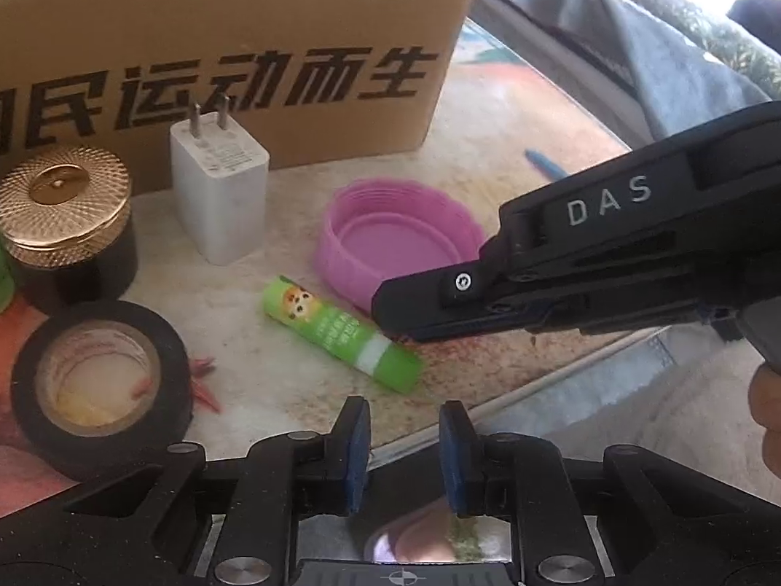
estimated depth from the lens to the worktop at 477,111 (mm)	363
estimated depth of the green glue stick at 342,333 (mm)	192
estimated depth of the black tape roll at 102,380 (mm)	166
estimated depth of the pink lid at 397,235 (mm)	238
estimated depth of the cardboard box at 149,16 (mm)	169
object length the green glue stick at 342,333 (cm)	6.6
